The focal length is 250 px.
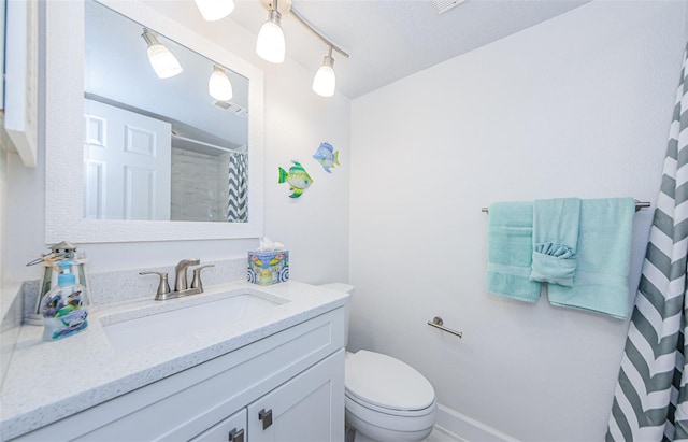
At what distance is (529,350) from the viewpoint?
3.91ft

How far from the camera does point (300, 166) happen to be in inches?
59.4

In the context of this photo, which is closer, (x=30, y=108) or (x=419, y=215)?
(x=30, y=108)

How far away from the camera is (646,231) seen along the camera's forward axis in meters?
0.98

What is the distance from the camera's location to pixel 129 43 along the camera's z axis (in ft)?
2.99

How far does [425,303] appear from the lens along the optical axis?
5.01 ft

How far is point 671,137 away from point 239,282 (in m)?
1.83

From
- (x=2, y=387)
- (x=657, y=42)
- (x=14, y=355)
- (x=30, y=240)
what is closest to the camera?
(x=2, y=387)

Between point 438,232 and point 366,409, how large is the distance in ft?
3.17

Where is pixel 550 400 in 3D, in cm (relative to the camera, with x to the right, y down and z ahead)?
(95, 82, 114)

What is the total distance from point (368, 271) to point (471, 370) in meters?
0.82

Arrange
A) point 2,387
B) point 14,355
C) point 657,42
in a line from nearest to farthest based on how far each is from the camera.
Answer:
point 2,387 → point 14,355 → point 657,42

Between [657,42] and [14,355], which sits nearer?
[14,355]

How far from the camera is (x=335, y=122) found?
177 cm

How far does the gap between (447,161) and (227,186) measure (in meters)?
1.21

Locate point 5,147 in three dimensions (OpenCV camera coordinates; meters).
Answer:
(-0.88, -0.19, 0.65)

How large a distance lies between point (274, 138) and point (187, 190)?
0.54 meters

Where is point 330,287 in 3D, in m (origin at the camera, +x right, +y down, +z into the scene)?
(-0.08, 0.41, 1.52)

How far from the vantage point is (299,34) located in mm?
1281

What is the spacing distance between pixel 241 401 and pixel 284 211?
939 millimetres

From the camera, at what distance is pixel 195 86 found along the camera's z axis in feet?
3.56

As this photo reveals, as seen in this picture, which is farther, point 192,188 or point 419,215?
point 419,215

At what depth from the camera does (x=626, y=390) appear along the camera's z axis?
95 cm
